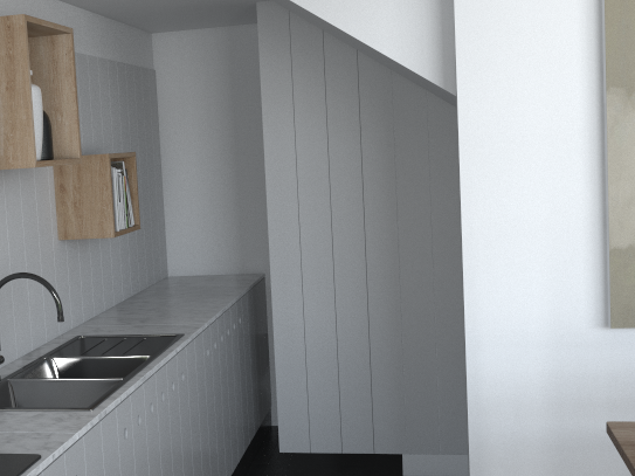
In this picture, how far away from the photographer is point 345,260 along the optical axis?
498 centimetres

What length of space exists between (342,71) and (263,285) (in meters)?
1.47

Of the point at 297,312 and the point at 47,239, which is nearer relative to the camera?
the point at 47,239

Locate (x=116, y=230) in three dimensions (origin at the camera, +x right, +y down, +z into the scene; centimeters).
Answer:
(-83, -3, 423)

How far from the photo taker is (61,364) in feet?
12.2

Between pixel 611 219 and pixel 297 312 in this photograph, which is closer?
pixel 611 219

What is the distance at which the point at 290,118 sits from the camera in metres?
4.94

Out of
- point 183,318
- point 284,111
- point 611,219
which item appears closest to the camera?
point 611,219

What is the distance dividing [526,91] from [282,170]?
159cm

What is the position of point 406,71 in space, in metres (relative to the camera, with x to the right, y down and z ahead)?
(0.34, -0.66, 4.20)

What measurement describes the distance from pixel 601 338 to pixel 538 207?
1.62 ft

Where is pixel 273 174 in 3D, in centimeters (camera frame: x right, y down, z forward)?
(-22, -30, 497)

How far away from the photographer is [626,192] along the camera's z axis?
3.59 metres

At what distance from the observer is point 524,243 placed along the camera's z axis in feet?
12.1

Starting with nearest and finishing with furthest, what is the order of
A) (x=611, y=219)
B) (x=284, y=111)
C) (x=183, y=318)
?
(x=611, y=219) → (x=183, y=318) → (x=284, y=111)

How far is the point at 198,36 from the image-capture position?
582 centimetres

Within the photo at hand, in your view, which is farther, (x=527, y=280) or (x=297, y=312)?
(x=297, y=312)

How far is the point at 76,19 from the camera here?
454 cm

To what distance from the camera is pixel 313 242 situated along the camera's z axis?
196 inches

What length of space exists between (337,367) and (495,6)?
2.05 m

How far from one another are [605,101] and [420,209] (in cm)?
145

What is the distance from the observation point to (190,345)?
401 centimetres

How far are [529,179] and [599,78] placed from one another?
0.39 meters
